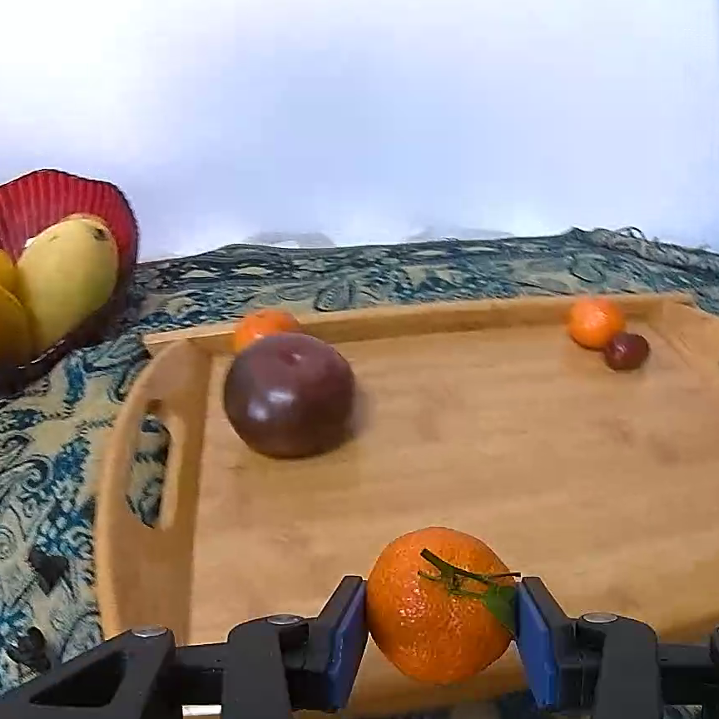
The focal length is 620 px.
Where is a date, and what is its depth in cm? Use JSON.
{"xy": [625, 350], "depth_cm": 36.3}
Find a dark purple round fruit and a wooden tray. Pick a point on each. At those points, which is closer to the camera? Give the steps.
Dark purple round fruit: pixel (288, 394), depth: about 27.7 cm
Wooden tray: pixel (532, 450), depth: about 30.9 cm
Depths: 27.7 < 30.9
Answer: dark purple round fruit
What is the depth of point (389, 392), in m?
0.342
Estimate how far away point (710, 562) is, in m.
0.256
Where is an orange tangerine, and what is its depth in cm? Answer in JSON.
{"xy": [438, 604], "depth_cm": 12.9}
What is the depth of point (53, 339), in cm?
37.0
